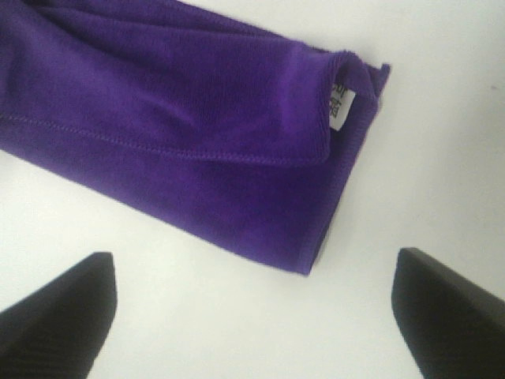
Lateral offset direction of the small white label @ (x=341, y=106) relative to the TCP: left or right?
right
gripper pushed 6 centimeters where it points... still short of the small white label @ (x=341, y=106)?
Yes
Homework: in the wrist camera image, how far above or below the gripper axis is the small white label @ (x=341, y=106), in cm? Digits only. Count down as positive.
-3.0
